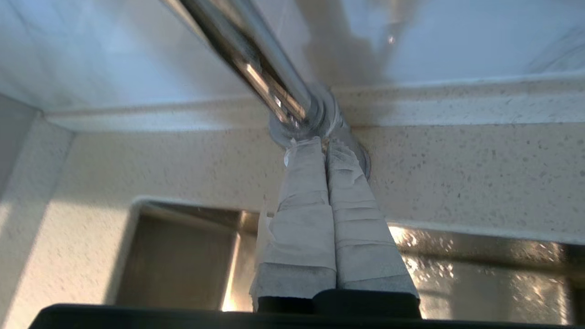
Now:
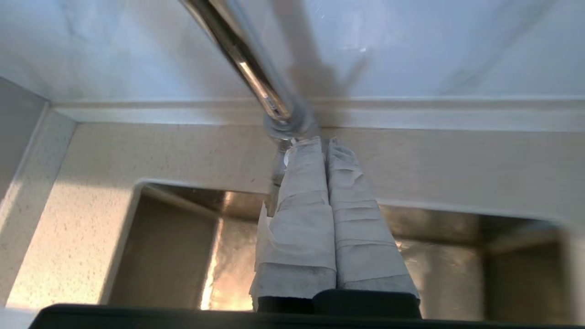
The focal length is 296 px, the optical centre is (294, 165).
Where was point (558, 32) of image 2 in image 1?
out of view
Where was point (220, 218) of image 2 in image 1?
[237, 239]
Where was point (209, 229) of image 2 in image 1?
[225, 249]
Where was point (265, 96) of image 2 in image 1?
[265, 82]
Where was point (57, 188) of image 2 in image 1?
[53, 208]
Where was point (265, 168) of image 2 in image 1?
[281, 182]
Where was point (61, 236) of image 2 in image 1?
[54, 264]
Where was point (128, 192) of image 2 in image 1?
[124, 212]
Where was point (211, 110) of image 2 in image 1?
[213, 112]
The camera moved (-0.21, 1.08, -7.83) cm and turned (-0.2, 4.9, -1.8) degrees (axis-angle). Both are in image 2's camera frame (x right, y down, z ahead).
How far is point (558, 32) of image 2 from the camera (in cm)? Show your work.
Same point in image 1: out of view, so can't triangulate
Depth by eye ≈ 18.8 cm
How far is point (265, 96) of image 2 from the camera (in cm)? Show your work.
Same point in image 1: (265, 82)
Lens distortion: small
Corrected for the turn = (265, 82) rotated by (0.2, -4.9, 1.8) degrees = (242, 79)
Disparity in x = 242 - 265 = -23 px
Pixels from centre = 242 - 294 = -52 px
Depth = (focal length · move right - pixels from centre · move ahead) / disparity = (296 · (-0.21) - (-52) · (-7.83)) / (-23) = (-62.16 - 407.16) / (-23) = -469.32 / (-23) = 20.4 cm
